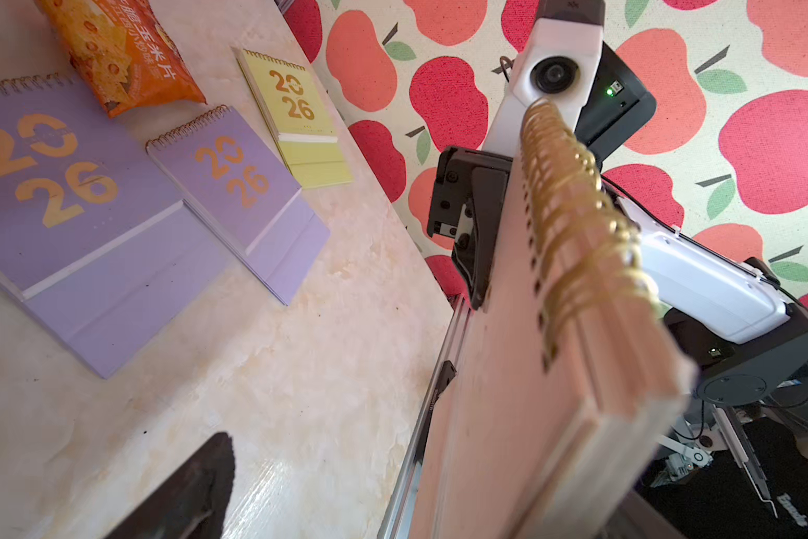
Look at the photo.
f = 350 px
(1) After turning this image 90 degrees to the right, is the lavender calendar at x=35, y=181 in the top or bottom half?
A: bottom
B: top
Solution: B: top
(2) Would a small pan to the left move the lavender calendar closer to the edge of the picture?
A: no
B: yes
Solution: A: no
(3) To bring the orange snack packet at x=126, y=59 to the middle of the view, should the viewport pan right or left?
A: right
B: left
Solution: B: left
